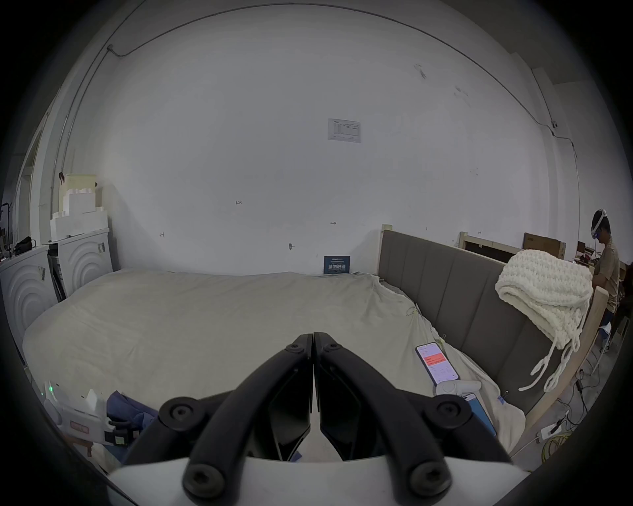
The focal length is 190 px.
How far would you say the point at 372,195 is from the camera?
1.189 metres

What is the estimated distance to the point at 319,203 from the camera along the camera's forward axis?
1.169 m

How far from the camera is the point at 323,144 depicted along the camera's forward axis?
108.3cm

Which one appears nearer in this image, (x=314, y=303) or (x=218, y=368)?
(x=218, y=368)

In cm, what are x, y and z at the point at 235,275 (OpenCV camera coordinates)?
(-55.9, 14.9, 120.6)

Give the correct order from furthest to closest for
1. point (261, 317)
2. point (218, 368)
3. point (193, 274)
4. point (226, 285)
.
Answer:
point (193, 274)
point (226, 285)
point (261, 317)
point (218, 368)

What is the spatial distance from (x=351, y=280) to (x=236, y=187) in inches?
36.46

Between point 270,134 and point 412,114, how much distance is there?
107.9 cm

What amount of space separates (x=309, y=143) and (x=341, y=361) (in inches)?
49.43

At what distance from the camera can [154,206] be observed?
102.5cm

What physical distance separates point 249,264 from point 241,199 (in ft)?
1.427

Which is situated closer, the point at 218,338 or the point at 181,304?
the point at 218,338

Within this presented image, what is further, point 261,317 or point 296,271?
point 296,271

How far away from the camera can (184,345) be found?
45.4 centimetres

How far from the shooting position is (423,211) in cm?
124.9

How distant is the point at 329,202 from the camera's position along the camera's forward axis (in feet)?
3.848

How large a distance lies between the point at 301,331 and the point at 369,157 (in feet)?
3.704

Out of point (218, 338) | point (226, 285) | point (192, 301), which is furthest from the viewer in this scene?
point (226, 285)

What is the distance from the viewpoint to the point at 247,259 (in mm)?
1192

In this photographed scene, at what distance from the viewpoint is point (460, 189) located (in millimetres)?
1236

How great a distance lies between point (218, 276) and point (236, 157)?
2.549ft

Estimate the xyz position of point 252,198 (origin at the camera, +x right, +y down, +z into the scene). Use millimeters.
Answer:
(-413, -351, 1115)

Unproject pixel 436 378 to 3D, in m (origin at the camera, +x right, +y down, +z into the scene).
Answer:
(0.320, 0.335, 0.361)
